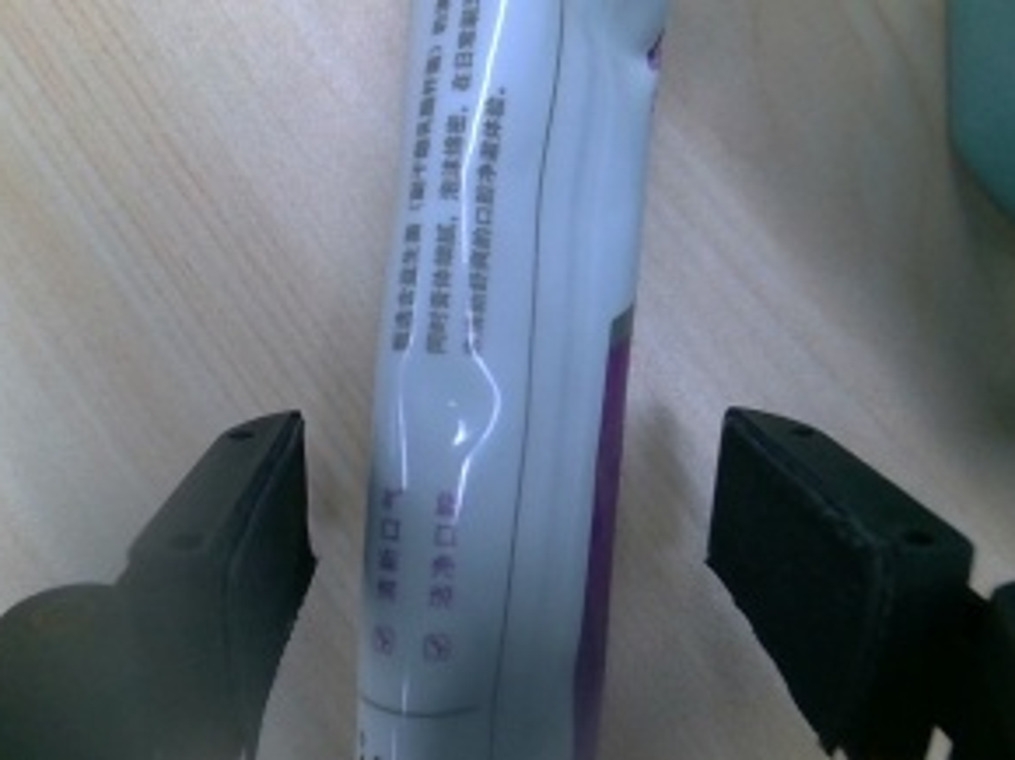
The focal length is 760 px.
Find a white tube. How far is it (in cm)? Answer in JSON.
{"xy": [502, 348], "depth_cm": 8.8}
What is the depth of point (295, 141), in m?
0.114
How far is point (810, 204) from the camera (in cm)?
11.7
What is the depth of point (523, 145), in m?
0.088
